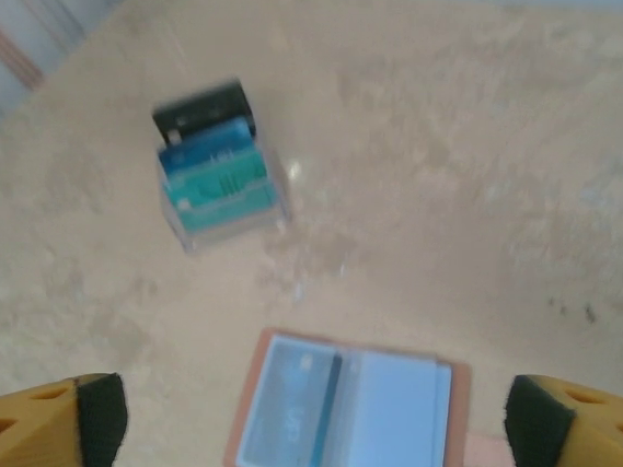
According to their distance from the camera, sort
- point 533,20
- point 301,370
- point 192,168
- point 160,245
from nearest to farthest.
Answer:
point 301,370, point 192,168, point 160,245, point 533,20

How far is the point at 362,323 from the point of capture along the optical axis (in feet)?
1.106

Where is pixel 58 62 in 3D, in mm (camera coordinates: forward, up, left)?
(707, 281, 417)

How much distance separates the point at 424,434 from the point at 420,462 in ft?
0.054

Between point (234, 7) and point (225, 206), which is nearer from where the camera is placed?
point (225, 206)

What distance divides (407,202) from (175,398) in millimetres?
255

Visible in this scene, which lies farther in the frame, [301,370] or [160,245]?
[160,245]

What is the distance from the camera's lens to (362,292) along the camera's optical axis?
350 millimetres

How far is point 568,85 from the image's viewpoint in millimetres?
403

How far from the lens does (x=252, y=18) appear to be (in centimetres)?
59.0

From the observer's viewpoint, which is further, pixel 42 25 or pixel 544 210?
pixel 42 25

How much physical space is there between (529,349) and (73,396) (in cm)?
29.9

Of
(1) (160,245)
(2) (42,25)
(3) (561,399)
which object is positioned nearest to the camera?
(3) (561,399)

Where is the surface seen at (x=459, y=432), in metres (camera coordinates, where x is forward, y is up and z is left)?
(0.283, -0.132, -0.098)

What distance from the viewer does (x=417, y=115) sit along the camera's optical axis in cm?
43.0

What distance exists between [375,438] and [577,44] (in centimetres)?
41.6

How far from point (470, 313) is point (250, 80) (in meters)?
0.371

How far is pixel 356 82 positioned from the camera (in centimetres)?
47.5

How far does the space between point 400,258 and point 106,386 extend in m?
0.294

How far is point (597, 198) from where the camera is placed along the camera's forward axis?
342 mm

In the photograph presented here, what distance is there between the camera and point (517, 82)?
16.56 inches

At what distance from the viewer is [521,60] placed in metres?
0.433

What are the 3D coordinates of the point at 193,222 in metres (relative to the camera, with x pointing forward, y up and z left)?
(0.407, 0.010, 0.112)
